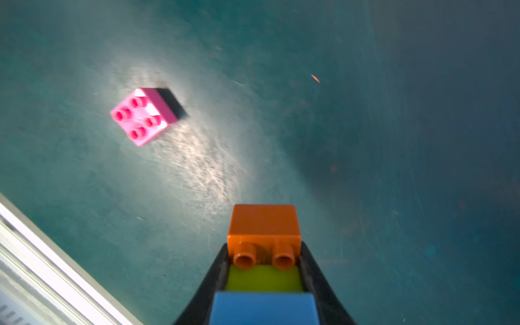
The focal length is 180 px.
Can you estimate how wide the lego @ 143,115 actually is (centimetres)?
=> Just about 3.7 centimetres.
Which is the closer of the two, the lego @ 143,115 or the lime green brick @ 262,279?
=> The lime green brick, by the look of it.
